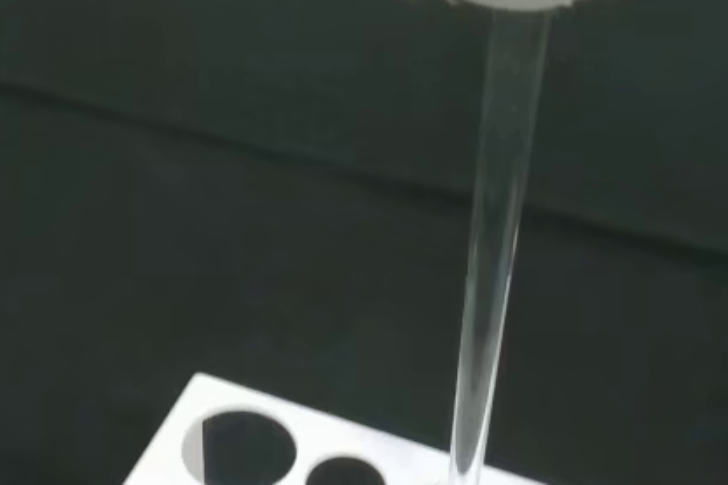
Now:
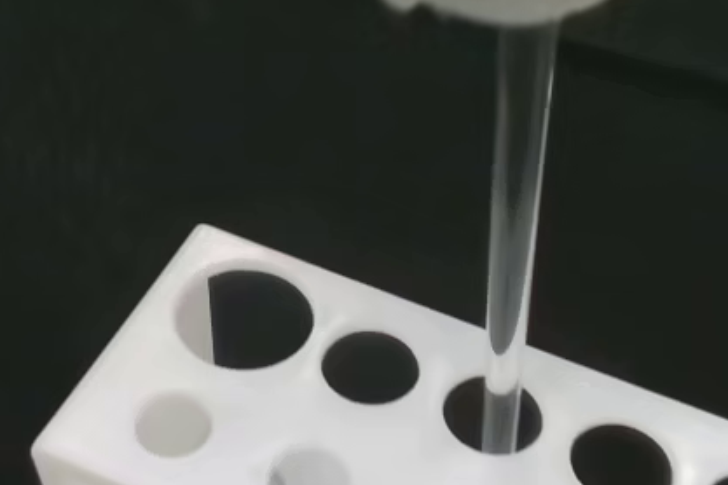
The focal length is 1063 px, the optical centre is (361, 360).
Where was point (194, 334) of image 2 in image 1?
[195, 466]
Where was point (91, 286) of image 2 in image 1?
[88, 426]
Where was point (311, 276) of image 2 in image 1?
[293, 413]
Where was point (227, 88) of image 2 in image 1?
[198, 246]
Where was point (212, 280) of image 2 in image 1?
[206, 420]
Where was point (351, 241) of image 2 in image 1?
[315, 376]
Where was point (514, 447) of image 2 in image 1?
out of view
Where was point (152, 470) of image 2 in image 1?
out of view
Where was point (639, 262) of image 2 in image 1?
[564, 383]
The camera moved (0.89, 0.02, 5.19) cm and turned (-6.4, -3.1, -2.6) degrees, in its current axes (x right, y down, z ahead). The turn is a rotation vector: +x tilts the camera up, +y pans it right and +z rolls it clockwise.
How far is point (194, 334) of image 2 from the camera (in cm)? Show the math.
Match in image 1: (195, 466)
Lens distortion: small
Corrected for the turn = (195, 466) rotated by (6.4, 3.1, 2.6) degrees = (252, 340)
Parallax in x = 252 - 194 = 58 px
Pixels from centre = 252 - 361 = -109 px
Depth = (focal length * move right - pixels from centre * move ahead) / parallax = (1063 * 0.89 - (-109) * 5.19) / 58 = (946.07 - (-565.71)) / 58 = 1511.78 / 58 = 26.1 cm
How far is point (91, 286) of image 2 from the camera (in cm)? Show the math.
Match in image 1: (88, 426)
Lens distortion: small
Corrected for the turn = (88, 426) rotated by (6.4, 3.1, 2.6) degrees = (149, 296)
Parallax in x = 149 - 91 = 58 px
Pixels from centre = 149 - 361 = -212 px
Depth = (focal length * move right - pixels from centre * move ahead) / parallax = (1063 * 0.89 - (-212) * 5.19) / 58 = (946.07 - (-1100.28)) / 58 = 2046.35 / 58 = 35.3 cm
